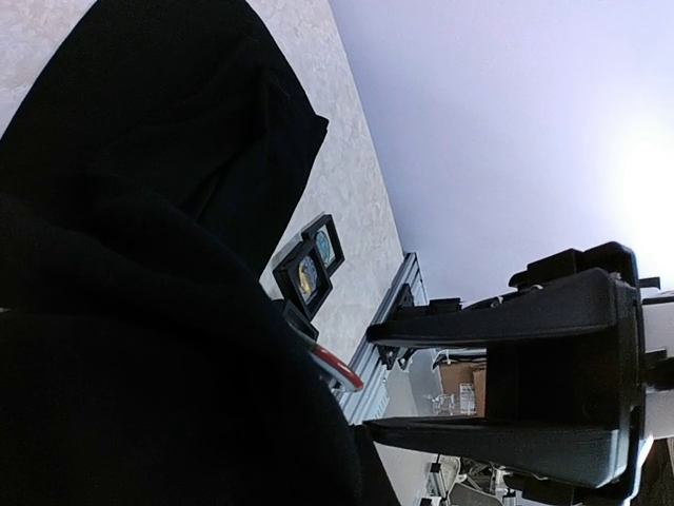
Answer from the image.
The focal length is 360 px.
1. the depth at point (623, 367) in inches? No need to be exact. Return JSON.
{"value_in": 3}
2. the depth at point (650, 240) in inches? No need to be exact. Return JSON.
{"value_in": 23}
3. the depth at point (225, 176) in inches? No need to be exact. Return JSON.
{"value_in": 12}
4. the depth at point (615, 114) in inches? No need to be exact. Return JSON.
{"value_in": 21}
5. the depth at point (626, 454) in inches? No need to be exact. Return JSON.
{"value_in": 3}
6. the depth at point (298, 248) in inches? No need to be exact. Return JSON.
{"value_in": 16}
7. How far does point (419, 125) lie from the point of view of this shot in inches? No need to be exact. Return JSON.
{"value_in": 28}
